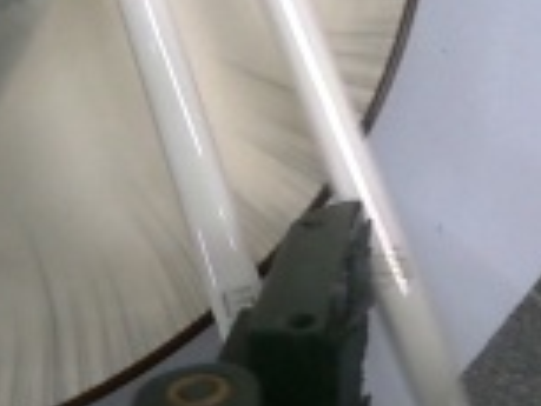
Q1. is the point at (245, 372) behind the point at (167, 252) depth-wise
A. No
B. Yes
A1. A.

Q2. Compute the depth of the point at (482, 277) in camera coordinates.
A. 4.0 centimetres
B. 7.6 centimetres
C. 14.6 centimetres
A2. C.

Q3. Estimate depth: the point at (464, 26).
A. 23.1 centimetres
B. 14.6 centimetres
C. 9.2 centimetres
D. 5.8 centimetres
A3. B.

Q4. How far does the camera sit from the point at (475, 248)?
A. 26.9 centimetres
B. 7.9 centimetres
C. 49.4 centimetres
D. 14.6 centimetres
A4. D.

